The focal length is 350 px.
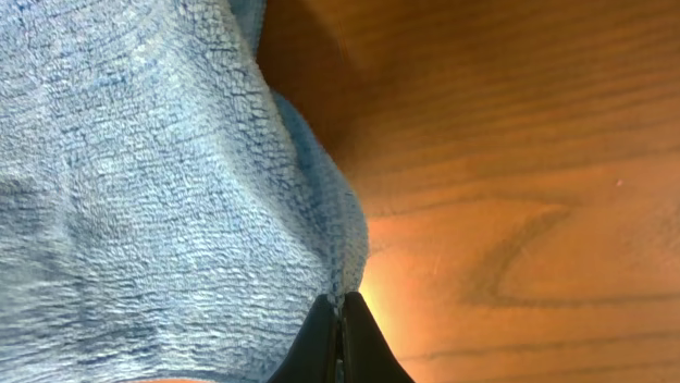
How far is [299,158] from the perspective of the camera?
156 millimetres

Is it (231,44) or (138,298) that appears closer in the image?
(231,44)

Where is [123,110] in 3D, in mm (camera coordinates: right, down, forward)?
(-100, -37, 160)

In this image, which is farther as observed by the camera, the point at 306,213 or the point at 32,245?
the point at 32,245

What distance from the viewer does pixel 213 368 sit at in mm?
187

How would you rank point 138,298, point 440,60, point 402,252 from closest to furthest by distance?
1. point 440,60
2. point 402,252
3. point 138,298

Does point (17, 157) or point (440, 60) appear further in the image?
point (17, 157)

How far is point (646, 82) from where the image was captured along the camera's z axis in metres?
0.14

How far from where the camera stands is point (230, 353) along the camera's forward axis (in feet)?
0.60

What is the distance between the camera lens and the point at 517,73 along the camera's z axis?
0.14 m

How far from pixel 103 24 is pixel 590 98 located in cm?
20.7

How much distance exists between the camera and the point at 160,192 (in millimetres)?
168

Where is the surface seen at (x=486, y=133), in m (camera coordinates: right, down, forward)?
(0.062, -0.025, 0.149)

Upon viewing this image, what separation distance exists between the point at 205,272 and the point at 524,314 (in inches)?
6.23

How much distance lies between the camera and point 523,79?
0.471 feet

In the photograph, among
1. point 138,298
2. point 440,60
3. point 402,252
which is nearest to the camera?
point 440,60

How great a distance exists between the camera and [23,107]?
16.1cm

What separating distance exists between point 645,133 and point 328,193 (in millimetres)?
135

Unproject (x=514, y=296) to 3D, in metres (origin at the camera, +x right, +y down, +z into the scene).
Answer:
(0.082, 0.050, 0.168)

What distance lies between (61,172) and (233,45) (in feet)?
0.36

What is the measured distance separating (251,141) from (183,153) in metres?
0.04

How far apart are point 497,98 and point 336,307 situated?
11.2cm

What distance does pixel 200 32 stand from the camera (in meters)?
0.14
